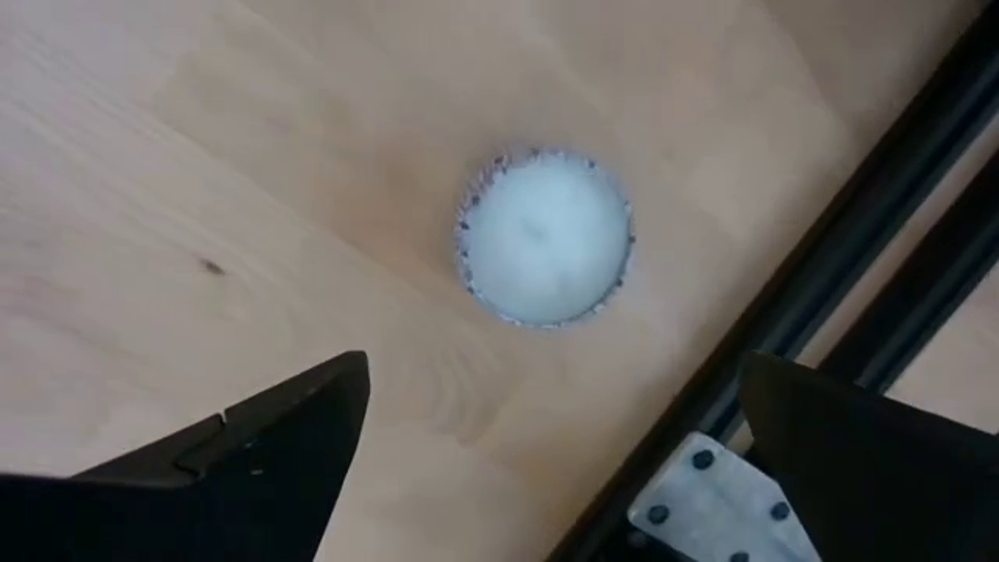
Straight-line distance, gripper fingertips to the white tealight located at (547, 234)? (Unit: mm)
I'd put it at 70 mm.
